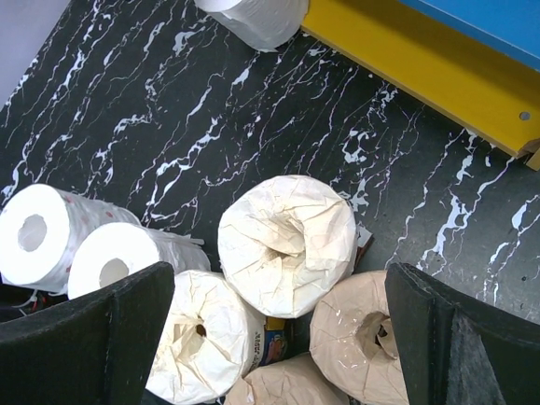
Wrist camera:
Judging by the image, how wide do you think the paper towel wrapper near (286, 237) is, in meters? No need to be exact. roughly 0.11 meters
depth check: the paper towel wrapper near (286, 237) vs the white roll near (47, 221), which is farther the white roll
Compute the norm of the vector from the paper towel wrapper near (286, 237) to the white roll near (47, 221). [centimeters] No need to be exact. roughly 26 centimeters
